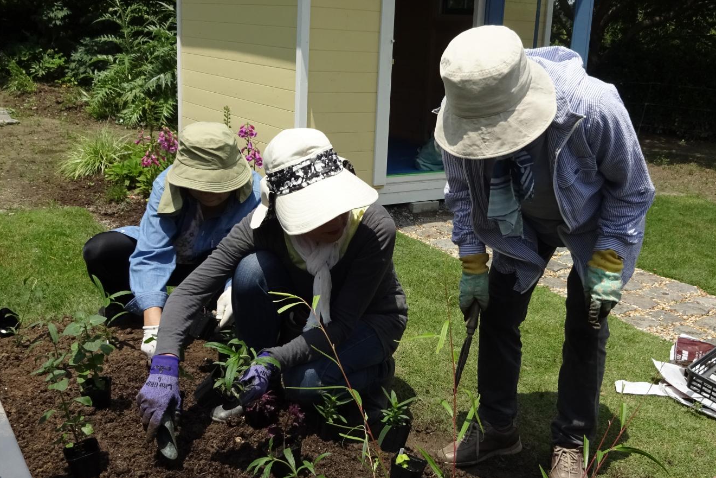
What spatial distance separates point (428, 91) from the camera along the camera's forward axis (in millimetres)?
9770

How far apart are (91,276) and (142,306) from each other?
38 cm

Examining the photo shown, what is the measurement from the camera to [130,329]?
3.75m

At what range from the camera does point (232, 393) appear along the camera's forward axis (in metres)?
2.70

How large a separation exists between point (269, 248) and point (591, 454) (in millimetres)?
1486

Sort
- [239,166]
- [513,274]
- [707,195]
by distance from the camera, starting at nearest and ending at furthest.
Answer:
1. [513,274]
2. [239,166]
3. [707,195]

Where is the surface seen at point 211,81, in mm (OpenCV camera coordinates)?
(-1507, -1632, 7937)

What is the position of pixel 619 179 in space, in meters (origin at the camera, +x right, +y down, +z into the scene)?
(0.85, -0.19, 2.45)

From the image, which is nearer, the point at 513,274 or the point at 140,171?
the point at 513,274

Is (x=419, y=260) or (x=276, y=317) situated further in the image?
(x=419, y=260)

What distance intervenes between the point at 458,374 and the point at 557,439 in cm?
64

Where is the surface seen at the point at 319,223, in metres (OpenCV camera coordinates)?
(-0.13, -0.05, 2.53)

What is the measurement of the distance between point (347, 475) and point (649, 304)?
3.00 metres

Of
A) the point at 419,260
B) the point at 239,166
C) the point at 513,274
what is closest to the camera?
the point at 513,274

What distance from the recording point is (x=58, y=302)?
4243 millimetres

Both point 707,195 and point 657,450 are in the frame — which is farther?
point 707,195

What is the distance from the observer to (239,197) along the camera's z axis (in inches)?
137

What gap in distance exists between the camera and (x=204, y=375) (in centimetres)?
334

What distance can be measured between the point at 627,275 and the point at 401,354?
5.04 feet

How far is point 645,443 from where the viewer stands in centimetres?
310

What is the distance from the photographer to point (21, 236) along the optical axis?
5.48 meters

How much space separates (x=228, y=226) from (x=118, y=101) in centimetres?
835

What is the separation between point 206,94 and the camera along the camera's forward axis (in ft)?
26.6
